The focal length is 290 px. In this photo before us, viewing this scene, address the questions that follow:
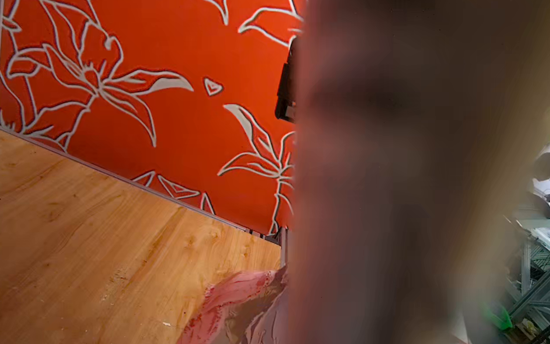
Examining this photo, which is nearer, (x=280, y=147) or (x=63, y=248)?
(x=63, y=248)

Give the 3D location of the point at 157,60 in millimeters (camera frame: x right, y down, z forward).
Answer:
(-253, -226, 684)

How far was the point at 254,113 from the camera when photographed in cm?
70.9

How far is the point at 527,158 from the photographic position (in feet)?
0.22

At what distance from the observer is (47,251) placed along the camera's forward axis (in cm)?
46.9

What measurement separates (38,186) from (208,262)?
32.9 cm

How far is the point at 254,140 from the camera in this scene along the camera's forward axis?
73.2 cm

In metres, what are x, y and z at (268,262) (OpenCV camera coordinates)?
(-0.011, 0.195, 0.663)

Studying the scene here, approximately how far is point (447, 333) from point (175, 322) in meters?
0.46

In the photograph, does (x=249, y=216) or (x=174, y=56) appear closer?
(x=174, y=56)

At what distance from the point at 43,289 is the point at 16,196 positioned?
201mm

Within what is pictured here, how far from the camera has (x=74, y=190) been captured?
0.60 meters

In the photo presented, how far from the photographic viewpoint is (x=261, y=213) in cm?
80.0

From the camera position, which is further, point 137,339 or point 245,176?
point 245,176

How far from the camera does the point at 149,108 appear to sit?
0.72m

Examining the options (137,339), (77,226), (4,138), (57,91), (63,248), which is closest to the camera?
(137,339)

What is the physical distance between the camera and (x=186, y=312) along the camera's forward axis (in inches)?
18.54

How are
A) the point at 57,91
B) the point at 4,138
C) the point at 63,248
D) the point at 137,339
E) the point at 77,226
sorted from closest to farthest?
the point at 137,339 → the point at 63,248 → the point at 77,226 → the point at 4,138 → the point at 57,91

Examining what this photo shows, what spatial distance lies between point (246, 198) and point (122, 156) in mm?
320

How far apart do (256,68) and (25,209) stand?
485 millimetres

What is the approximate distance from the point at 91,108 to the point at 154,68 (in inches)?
7.17

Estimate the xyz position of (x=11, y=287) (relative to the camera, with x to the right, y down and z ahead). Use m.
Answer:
(-0.340, 0.143, 0.405)

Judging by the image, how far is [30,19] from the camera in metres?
0.67
